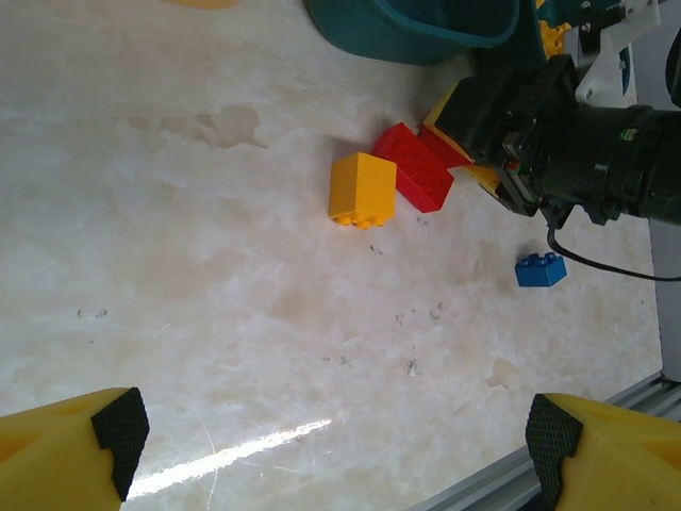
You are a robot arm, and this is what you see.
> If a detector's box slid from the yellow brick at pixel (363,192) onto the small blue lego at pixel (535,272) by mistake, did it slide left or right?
Right
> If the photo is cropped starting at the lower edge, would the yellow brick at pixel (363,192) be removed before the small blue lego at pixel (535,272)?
No
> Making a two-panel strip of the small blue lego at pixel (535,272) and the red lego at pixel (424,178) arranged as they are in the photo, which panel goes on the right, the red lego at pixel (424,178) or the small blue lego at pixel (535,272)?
The small blue lego
